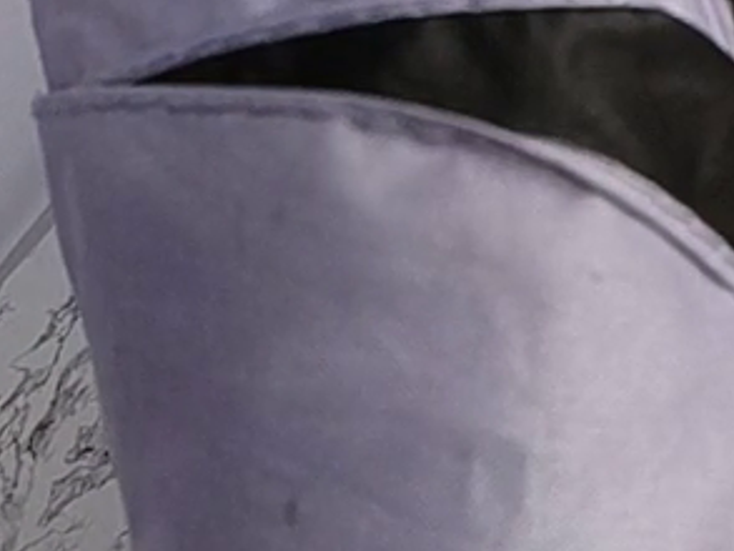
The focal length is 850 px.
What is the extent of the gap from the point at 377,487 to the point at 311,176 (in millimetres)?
20

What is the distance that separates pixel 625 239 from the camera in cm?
5.2

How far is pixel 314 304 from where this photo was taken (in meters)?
0.052

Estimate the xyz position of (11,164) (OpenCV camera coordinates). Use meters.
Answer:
(-0.262, -0.077, 0.581)

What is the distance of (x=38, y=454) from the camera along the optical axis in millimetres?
487

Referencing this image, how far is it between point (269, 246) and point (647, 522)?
32 millimetres

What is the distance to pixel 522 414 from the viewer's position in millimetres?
51

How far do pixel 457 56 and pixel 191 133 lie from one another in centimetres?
1.8

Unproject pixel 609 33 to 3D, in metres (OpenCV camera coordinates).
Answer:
(0.015, -0.015, 0.050)

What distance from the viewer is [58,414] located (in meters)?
0.498

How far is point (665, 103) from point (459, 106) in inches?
0.57

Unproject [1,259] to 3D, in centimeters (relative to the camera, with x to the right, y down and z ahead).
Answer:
(-27.0, -0.8, 58.7)

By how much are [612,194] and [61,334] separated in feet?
1.729

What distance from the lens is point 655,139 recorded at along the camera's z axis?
0.052 meters

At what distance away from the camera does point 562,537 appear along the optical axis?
52 millimetres

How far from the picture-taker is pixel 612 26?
0.165 ft

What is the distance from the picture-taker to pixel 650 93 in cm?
5.2
